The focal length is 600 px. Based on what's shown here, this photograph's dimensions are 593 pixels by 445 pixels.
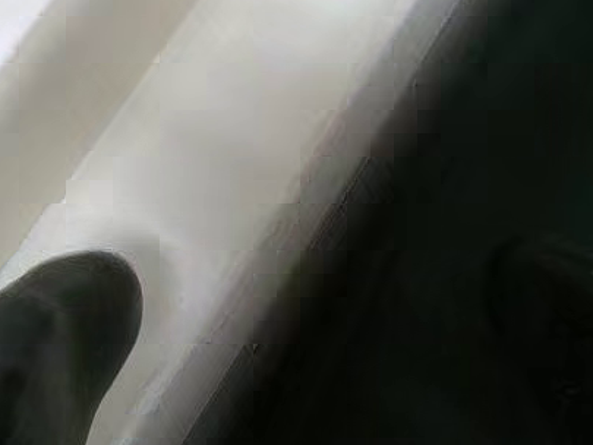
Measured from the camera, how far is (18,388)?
2.33 inches

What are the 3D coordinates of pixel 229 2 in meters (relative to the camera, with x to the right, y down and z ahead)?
(-0.015, -0.050, 0.136)

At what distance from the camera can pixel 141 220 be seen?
11.9cm

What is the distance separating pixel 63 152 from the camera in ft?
0.416

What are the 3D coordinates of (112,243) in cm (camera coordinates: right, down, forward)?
(-3.8, 0.4, 11.9)

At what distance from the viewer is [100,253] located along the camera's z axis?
9.5 cm

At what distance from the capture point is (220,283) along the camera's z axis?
4.31 inches

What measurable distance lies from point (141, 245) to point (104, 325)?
3.5cm

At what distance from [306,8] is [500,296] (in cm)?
7.3

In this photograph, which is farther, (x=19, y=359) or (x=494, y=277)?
(x=494, y=277)

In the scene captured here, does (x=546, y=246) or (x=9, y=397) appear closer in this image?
(x=9, y=397)

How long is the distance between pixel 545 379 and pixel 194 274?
61 mm

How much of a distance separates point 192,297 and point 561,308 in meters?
0.061

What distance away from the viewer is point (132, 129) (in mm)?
130

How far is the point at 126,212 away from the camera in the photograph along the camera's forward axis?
120mm

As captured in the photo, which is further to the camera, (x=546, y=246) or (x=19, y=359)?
(x=546, y=246)

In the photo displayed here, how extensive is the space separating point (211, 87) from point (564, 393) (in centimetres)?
8.9

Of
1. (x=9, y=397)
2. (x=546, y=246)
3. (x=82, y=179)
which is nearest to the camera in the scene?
(x=9, y=397)

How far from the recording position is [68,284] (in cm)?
7.8

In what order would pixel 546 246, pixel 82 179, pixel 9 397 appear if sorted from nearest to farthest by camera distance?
pixel 9 397
pixel 546 246
pixel 82 179

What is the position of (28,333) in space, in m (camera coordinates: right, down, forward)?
(-0.030, 0.012, 0.065)

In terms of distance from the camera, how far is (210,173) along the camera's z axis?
120 mm

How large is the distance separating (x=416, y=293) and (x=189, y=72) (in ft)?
0.223
